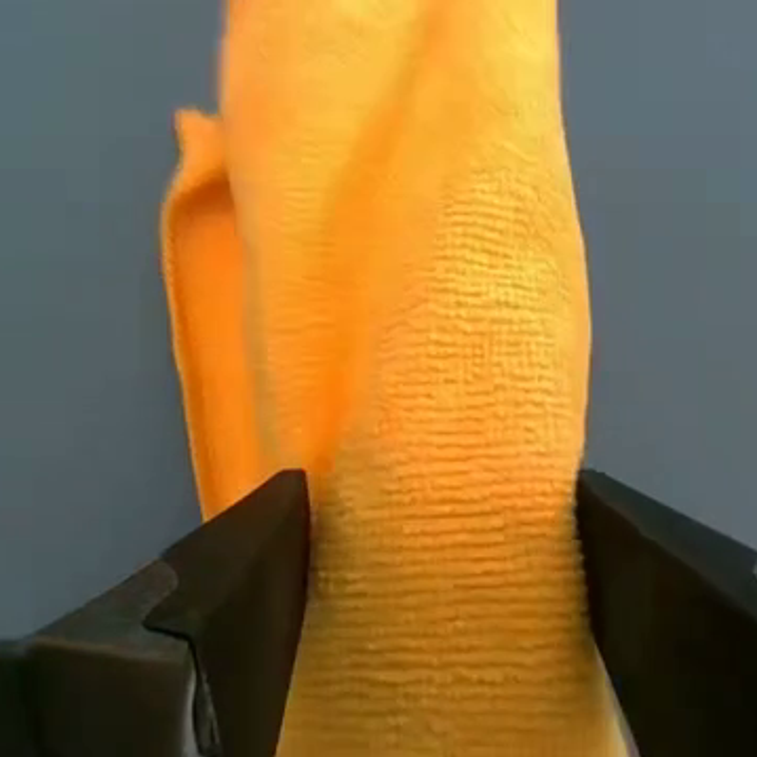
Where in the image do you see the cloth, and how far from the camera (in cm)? (431, 317), 10 centimetres
